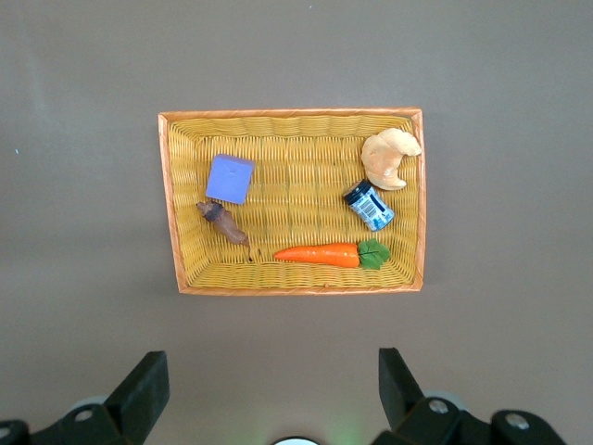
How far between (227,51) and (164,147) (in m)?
0.190

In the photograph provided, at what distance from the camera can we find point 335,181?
0.600 m

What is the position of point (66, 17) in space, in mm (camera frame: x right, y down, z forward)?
(-370, -329, 566)

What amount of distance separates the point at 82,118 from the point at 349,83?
1.460ft

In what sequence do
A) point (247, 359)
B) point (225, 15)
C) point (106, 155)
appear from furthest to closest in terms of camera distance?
point (247, 359) > point (106, 155) > point (225, 15)

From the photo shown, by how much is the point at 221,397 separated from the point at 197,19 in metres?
0.661

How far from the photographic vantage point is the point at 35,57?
1.891 feet

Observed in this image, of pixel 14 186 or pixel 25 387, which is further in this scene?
pixel 25 387

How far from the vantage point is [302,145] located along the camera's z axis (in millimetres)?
589

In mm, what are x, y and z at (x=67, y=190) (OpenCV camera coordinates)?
(-399, -58, 613)

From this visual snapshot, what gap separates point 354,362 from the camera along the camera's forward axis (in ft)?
2.159

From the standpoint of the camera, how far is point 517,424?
0.093m

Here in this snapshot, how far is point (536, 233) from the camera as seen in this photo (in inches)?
24.18

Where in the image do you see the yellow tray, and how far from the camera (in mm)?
(171, 205), 543 mm

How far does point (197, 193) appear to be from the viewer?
597 mm

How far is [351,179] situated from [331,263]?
14.5 cm

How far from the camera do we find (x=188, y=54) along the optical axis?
0.573 meters
